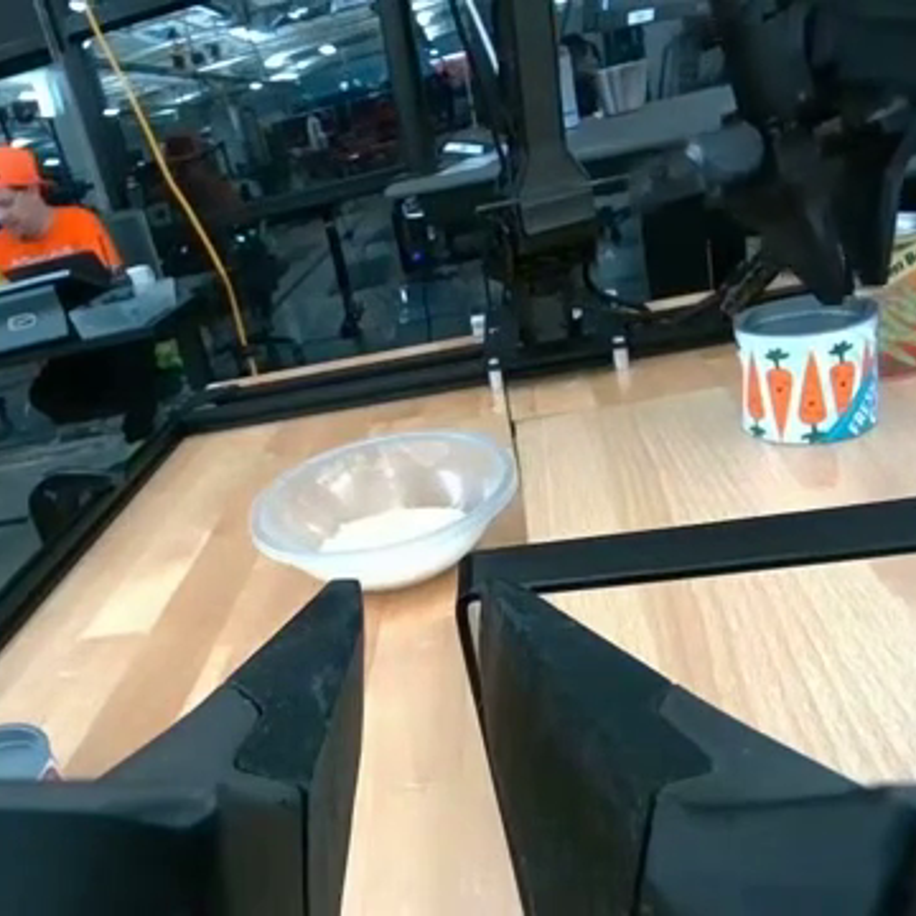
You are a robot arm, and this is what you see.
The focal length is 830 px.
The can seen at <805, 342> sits 354 mm from the gripper's fingertips.
